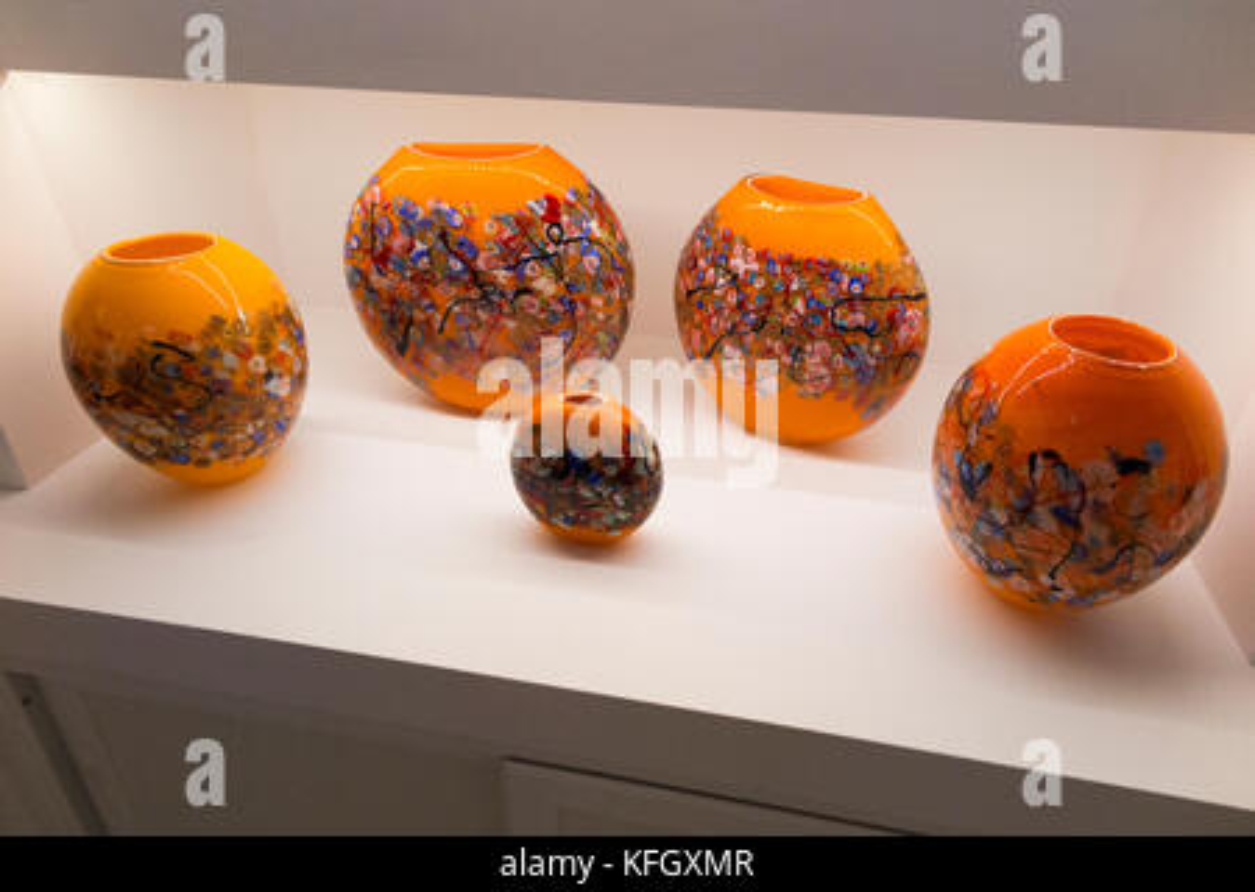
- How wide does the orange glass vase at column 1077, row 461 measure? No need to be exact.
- 22 centimetres
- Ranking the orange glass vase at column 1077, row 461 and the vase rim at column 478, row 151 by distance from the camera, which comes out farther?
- the vase rim
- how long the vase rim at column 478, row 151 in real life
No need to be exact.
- 14 centimetres
